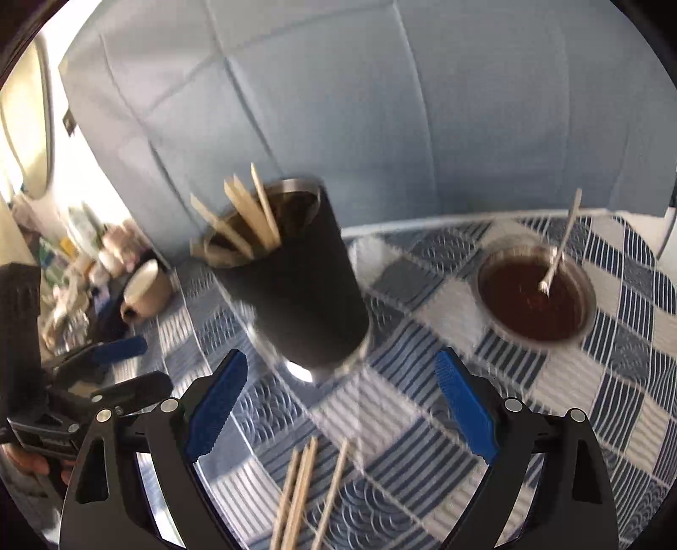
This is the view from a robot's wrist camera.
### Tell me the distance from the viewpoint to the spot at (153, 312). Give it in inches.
15.9

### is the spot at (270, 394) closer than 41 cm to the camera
yes

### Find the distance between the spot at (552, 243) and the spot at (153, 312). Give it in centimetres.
67.6

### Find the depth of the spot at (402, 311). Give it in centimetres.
28.3

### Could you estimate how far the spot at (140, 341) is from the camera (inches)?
7.3

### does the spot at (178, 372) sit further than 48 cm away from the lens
no

